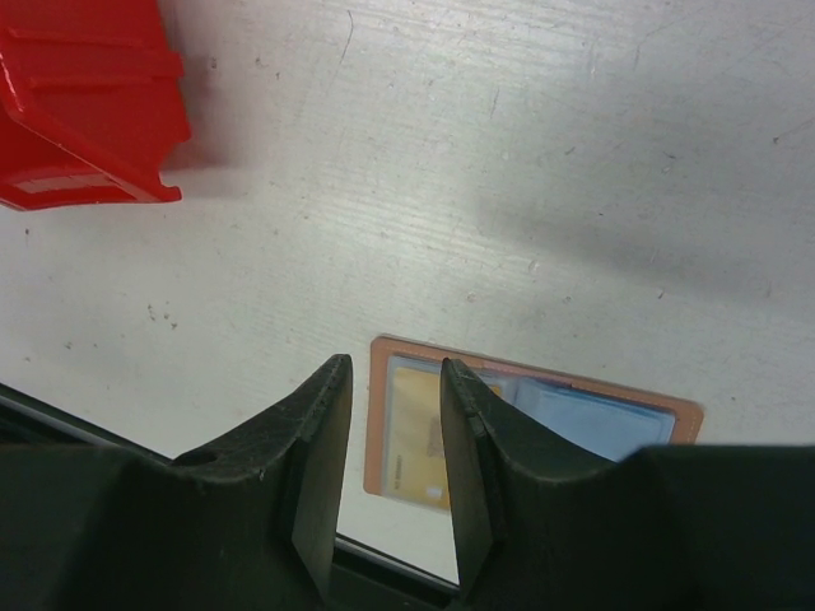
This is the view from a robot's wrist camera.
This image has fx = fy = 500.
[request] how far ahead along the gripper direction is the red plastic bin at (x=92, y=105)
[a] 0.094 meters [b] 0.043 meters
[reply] a
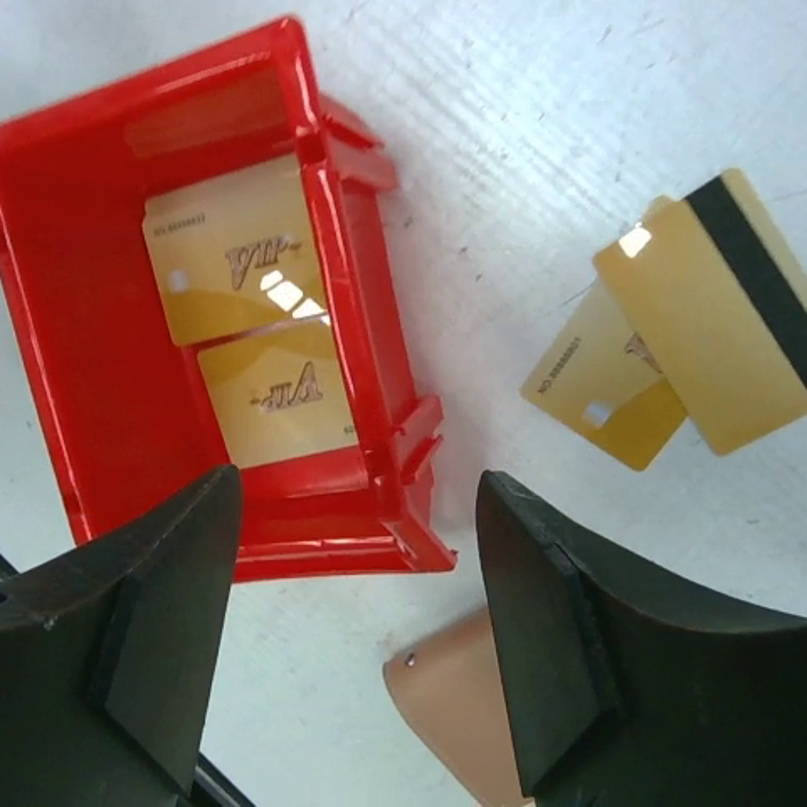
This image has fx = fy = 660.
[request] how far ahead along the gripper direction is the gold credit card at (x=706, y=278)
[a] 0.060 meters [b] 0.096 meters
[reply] b
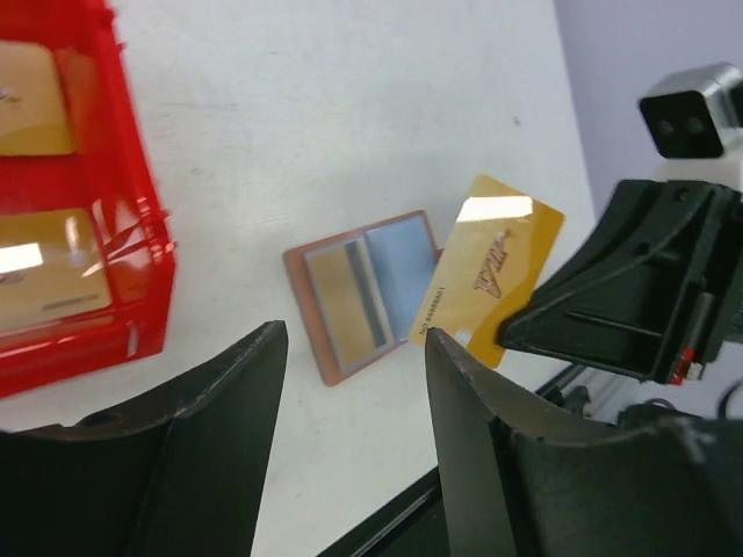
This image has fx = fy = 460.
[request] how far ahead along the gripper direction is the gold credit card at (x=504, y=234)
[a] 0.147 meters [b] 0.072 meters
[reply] b
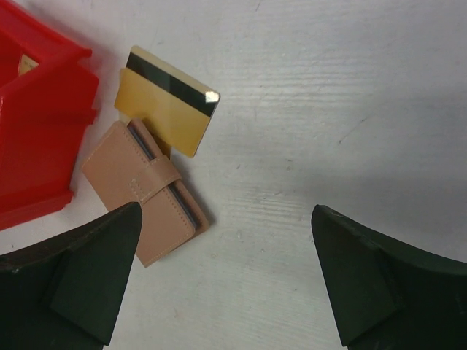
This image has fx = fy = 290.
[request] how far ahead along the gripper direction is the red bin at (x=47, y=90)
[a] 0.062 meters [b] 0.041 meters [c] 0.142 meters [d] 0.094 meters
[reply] d
